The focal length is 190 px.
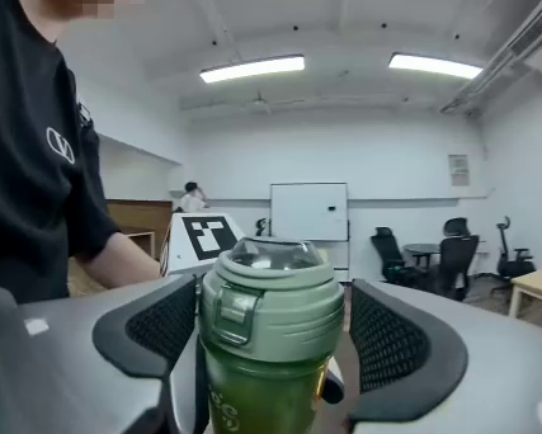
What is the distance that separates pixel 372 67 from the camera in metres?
2.13

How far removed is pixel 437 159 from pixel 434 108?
0.98m

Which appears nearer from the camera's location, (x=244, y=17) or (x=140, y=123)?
(x=244, y=17)

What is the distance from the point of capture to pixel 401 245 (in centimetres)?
287.4

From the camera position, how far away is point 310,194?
300.1 cm

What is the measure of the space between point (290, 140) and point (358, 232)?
198.0cm

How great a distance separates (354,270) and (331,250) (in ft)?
1.80

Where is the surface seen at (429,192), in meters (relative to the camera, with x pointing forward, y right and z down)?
(2.689, 2.699, -0.337)

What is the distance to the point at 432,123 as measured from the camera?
2575 mm

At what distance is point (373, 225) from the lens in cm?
296.5

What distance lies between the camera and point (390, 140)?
9.147 ft

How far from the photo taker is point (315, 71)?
237.6 cm

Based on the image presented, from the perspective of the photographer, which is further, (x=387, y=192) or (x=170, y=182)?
(x=170, y=182)

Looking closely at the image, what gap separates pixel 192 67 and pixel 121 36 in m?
1.17

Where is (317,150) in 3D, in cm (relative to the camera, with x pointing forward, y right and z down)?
(308.4, 81.1, -113.0)

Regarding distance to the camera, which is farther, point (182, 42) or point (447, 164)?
point (447, 164)

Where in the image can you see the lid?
(274, 303)

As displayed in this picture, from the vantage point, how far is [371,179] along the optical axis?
114.66 inches
